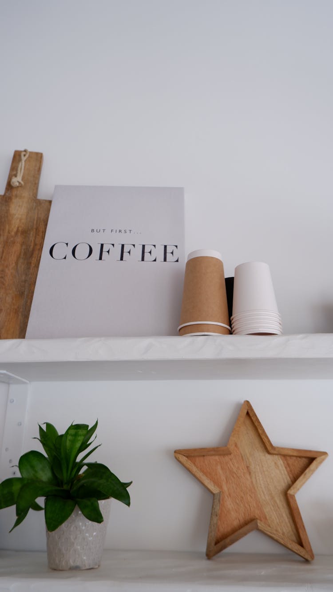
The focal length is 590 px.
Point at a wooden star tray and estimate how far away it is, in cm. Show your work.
Position in the image: (254, 486)
Endpoints: (227, 443), (307, 559)
Span in the image = sqrt((307 - 227)^2 + (559 - 443)^2) = 141 px
Actual span ≈ 24.3 cm
Distance from the camera = focal length * actual span / span in the image = 590 * 24.3 / 141 = 101.7 cm
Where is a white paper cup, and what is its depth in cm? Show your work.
Position in the image: (253, 288)
Endpoints: (251, 261), (255, 309)
Span in the image = sqrt((255 - 251)^2 + (309 - 261)^2) = 48 px
Actual span ≈ 8.2 cm
Distance from the camera = focal length * actual span / span in the image = 590 * 8.2 / 48 = 100.8 cm
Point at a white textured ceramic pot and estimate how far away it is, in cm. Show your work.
Position in the image: (78, 541)
Endpoints: (51, 568), (110, 502)
Span in the image = sqrt((110 - 51)^2 + (568 - 502)^2) = 89 px
Actual span ≈ 13.0 cm
Distance from the camera = focal length * actual span / span in the image = 590 * 13.0 / 89 = 86.2 cm
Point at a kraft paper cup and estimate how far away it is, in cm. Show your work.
Position in the image: (204, 296)
Endpoints: (204, 249), (204, 334)
Span in the image = 334 - 249 = 85 px
Actual span ≈ 14.4 cm
Distance from the camera = focal length * actual span / span in the image = 590 * 14.4 / 85 = 100.0 cm
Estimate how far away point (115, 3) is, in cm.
151.0
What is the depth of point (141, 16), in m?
1.482
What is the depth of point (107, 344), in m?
0.927
